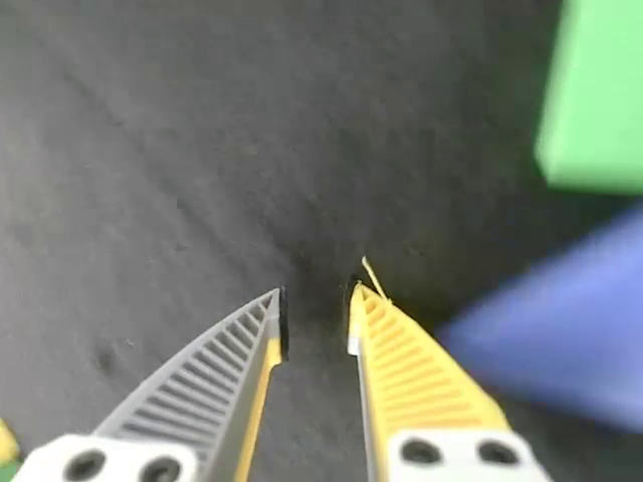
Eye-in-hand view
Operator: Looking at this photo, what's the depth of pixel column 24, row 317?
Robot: 20.3 centimetres
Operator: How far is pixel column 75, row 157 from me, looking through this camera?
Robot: 15.5 centimetres
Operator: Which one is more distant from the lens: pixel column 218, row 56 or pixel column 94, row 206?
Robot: pixel column 94, row 206
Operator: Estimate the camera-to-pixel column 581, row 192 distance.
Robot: 8.3 centimetres
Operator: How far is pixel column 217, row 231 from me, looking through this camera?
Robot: 13.1 centimetres
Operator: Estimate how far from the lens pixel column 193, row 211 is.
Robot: 13.3 centimetres
